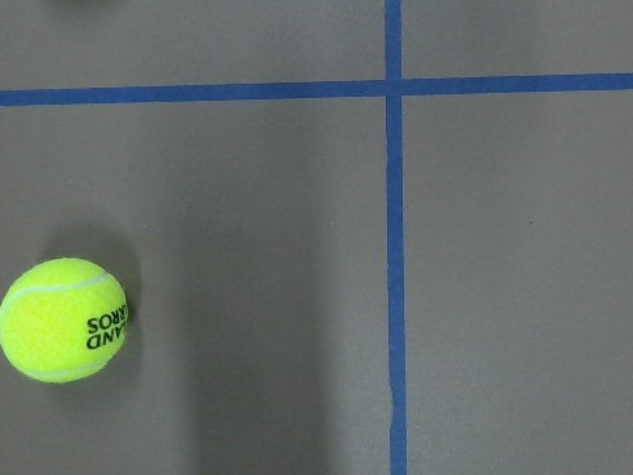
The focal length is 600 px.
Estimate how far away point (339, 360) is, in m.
0.37
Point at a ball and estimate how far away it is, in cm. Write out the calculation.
Location: (63, 314)
Endpoints: (62, 259), (62, 381)
Size in pixels = 381 - 259 = 122 px
Physical size: about 6.6 cm
Distance from the camera = focal length * physical size / size in pixels = 600 * 6.6 / 122 = 32.5 cm
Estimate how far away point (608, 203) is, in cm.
36.3
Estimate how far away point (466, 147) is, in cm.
36.9
